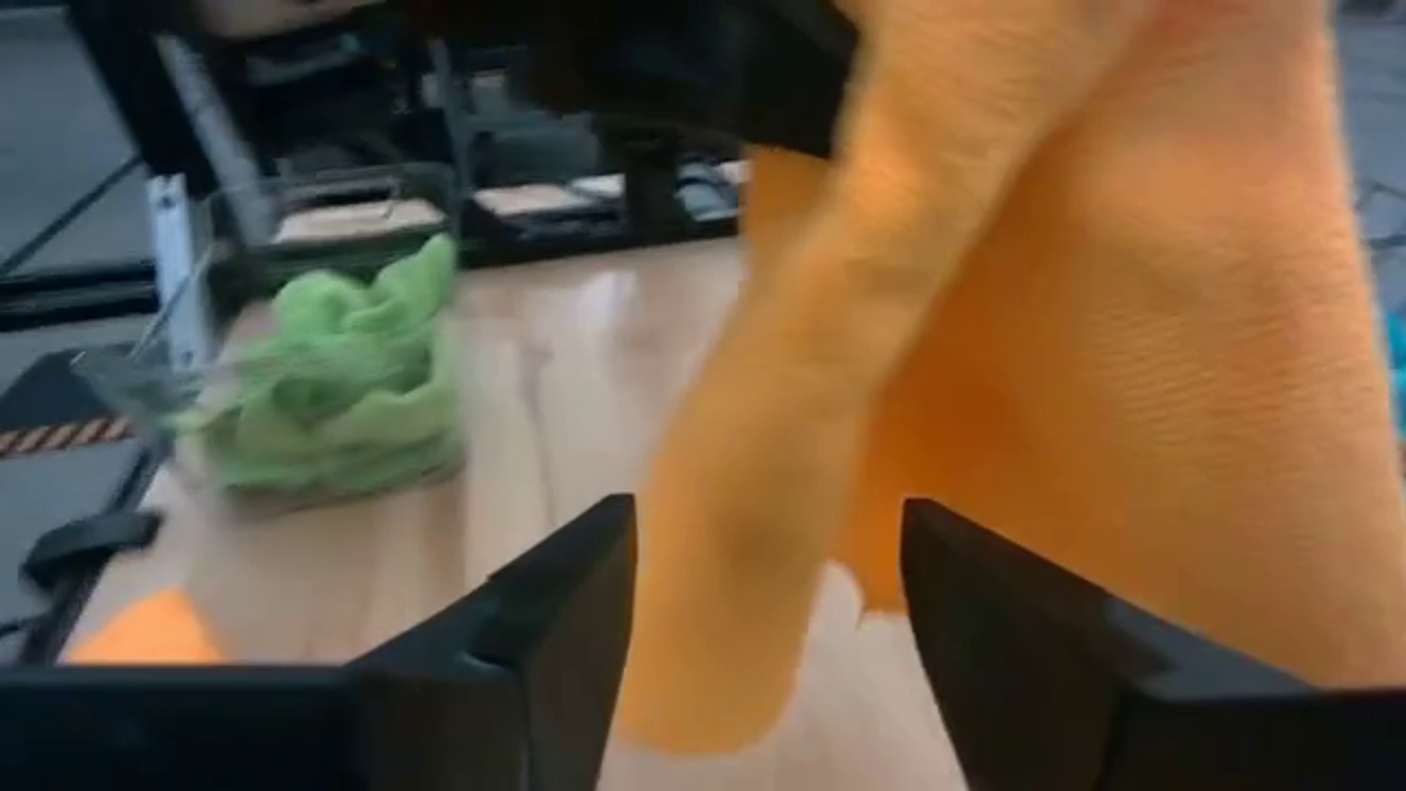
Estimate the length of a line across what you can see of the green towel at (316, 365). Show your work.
Physical span ≈ 12.9 cm
Opposite edges: (314, 271), (319, 489)
Span in the image = √((319 − 314)² + (489 − 271)²) = 218 px
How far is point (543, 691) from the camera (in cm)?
6.1
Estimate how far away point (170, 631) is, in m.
0.293
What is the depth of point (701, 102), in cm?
13.6
